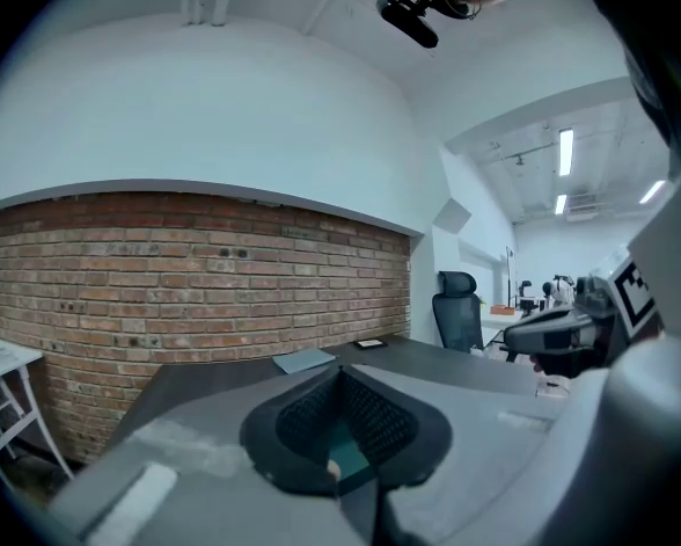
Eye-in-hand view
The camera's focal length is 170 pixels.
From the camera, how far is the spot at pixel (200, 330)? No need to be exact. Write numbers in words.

Fifty-three centimetres.

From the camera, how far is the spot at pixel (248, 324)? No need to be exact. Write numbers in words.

Sixty-three centimetres.

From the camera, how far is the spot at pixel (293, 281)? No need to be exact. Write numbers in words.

Seventy-five centimetres.

